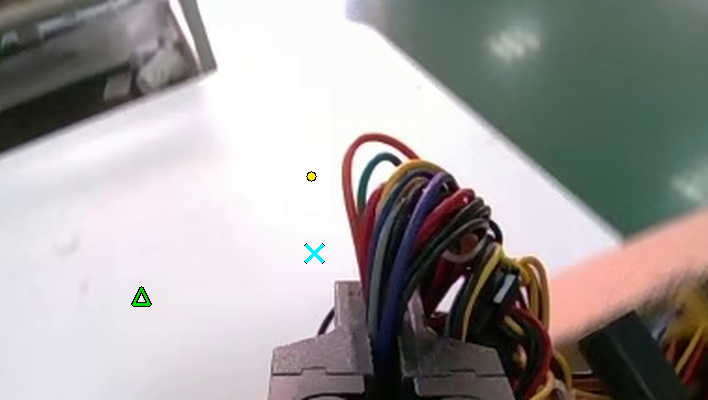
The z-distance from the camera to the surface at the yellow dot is 85 centimetres.
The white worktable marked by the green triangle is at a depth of 75 centimetres.
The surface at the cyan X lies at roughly 76 centimetres from the camera.
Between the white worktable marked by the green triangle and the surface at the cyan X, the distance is 17 centimetres.
